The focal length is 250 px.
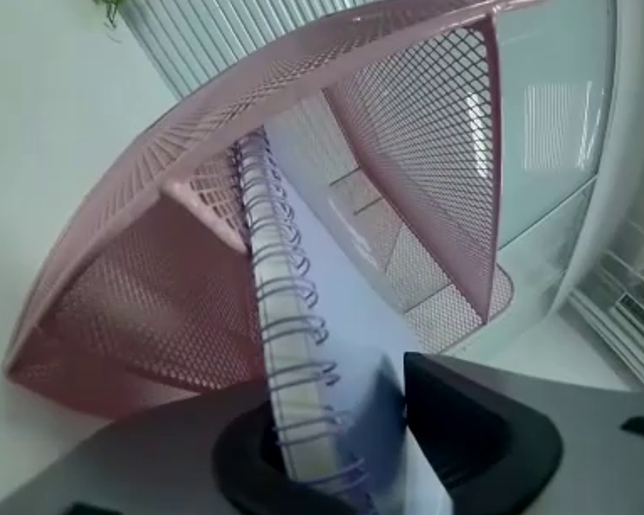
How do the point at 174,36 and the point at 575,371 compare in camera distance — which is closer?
the point at 174,36

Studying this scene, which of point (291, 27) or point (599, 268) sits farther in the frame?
point (599, 268)

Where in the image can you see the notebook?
(320, 312)

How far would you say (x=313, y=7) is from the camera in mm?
374

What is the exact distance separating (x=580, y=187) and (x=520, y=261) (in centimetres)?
59.1

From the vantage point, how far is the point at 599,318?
69.15 inches

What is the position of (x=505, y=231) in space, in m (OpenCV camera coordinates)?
(0.865, -0.107, 1.001)

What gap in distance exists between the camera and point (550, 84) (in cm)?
54.3

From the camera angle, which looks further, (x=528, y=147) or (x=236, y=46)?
(x=528, y=147)

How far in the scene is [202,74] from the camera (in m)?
0.43

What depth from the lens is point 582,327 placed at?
77.51 inches

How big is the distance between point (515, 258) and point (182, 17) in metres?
1.68

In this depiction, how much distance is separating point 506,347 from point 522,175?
234.9 centimetres

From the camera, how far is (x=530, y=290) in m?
1.56

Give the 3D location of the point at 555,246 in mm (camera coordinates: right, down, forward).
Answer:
(1582, -29, 1285)

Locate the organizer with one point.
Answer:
[137,298]

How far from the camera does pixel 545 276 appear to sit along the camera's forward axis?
1.53m

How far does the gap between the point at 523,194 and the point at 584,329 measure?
2.62 metres

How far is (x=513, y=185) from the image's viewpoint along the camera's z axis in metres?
0.82
